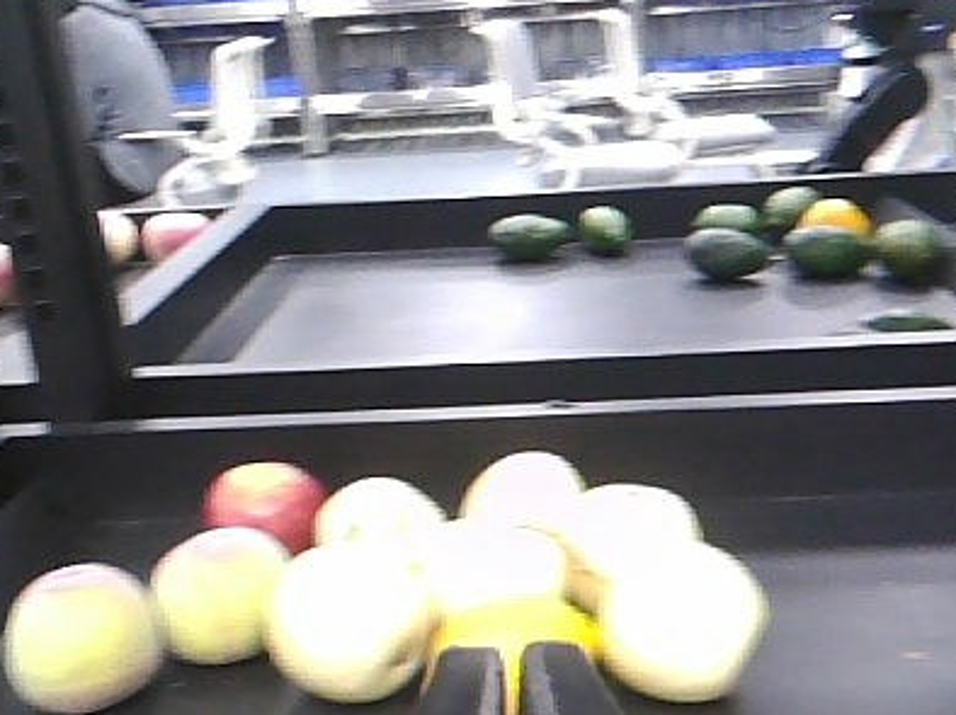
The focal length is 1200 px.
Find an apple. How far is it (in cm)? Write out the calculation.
Pixel: (78, 641)
Edges: (55, 569), (101, 710)
Span in the image = sqrt((101 - 55)^2 + (710 - 569)^2) = 148 px
Actual span: about 8.0 cm
Depth = focal length * actual span / span in the image = 1200 * 8.0 / 148 = 64.9 cm
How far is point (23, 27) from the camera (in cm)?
79.7
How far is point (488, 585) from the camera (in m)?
0.639
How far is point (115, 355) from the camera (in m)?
0.914
